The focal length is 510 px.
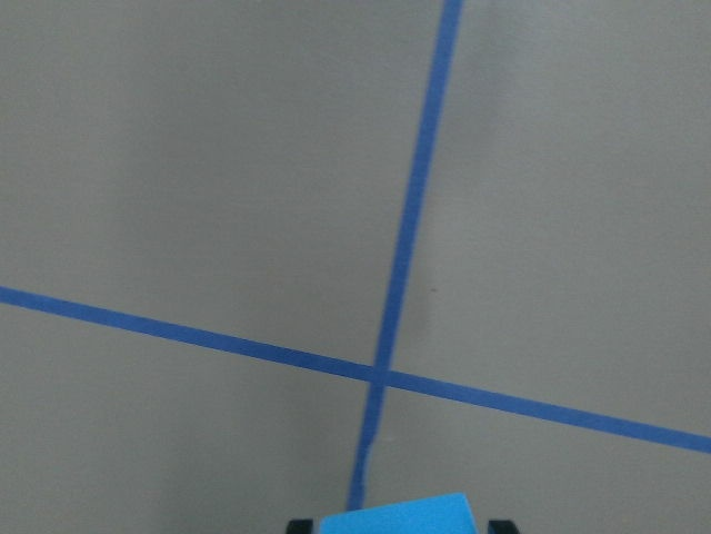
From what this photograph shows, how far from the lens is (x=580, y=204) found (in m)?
0.278

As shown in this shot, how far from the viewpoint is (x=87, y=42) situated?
28.1 centimetres

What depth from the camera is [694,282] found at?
28.0 cm

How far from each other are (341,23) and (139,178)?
0.141 m

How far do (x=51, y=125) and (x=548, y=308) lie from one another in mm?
299

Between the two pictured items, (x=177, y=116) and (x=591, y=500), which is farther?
(x=591, y=500)

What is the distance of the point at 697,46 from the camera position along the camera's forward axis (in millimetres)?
262

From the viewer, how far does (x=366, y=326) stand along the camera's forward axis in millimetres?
295

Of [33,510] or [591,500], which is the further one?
[33,510]

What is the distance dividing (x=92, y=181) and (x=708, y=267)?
0.346 meters

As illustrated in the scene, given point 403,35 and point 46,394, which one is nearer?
point 403,35

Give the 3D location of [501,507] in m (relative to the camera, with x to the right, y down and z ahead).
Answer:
(0.088, 0.146, 0.309)

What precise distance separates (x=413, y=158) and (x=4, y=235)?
242 millimetres

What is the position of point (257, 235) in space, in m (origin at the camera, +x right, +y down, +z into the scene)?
(-0.056, -0.017, 0.291)

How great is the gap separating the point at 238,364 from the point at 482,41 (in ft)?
0.738

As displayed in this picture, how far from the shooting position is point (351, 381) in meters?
0.301

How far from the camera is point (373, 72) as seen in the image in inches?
10.78

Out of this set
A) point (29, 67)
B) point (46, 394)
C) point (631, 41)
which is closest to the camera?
point (631, 41)

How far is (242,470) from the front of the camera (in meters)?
0.314

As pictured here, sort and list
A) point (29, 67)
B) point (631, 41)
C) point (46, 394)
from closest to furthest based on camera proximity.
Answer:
point (631, 41) < point (29, 67) < point (46, 394)

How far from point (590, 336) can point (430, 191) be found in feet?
0.400

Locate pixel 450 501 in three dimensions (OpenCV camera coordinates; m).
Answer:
(0.030, 0.075, 0.162)

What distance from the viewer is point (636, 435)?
0.296 meters
